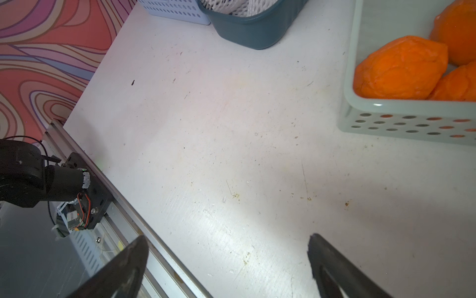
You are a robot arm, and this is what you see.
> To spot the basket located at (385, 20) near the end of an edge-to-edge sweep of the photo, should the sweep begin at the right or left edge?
Left
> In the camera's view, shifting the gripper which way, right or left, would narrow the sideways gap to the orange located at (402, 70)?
Right
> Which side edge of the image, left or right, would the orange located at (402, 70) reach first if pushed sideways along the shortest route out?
Right
